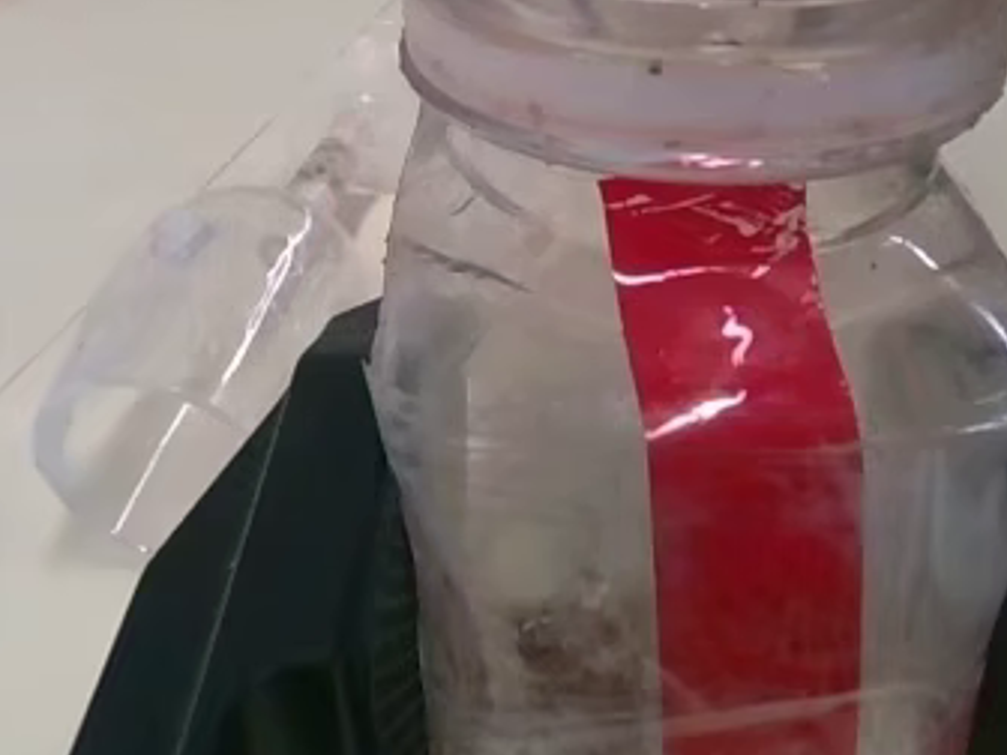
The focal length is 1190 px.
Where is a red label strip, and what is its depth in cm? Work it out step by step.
Position in the image: (741, 390)
Edge pixels: (659, 559), (862, 541)
Span in pixels = sqrt((862 - 659)^2 + (559 - 541)^2) = 204 px
True span ≈ 1.1 cm
Depth = focal length * true span / span in pixels = 1190 * 1.1 / 204 = 6.4 cm
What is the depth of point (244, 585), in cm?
6.2
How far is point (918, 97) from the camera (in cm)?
6.3
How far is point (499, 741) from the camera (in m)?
0.070
